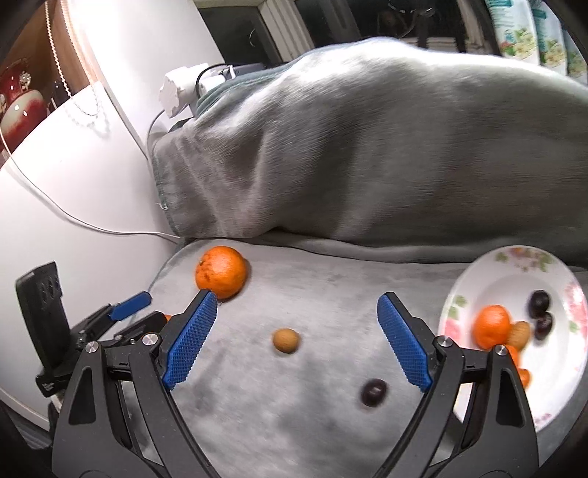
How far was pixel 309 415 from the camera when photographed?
15.0cm

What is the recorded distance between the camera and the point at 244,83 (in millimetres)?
183

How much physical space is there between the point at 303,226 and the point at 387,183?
5.25 inches

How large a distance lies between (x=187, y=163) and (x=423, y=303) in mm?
337

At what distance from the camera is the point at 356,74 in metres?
0.130

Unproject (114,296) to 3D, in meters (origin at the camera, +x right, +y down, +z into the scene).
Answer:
(-0.332, 0.118, 0.305)

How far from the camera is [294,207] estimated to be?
0.813 ft

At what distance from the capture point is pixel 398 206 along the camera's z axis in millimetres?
185

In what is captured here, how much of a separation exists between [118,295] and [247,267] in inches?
10.55

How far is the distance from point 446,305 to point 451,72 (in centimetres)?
17.3

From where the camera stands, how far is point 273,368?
0.195 meters

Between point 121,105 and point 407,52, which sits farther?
point 121,105

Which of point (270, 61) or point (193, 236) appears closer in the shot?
point (193, 236)

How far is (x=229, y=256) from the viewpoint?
0.903ft

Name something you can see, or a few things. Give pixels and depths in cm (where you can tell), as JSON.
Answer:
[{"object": "small tan round fruit", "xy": [286, 341], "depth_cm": 19.6}, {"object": "small dark purple fruit", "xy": [373, 391], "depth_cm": 13.5}, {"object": "white cable", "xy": [73, 218]}, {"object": "white plug block", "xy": [180, 90], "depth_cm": 20.5}]

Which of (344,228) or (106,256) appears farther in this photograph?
(106,256)

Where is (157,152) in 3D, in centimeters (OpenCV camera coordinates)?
(-22.7, -13.2, 30.7)

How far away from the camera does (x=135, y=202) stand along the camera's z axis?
341 mm
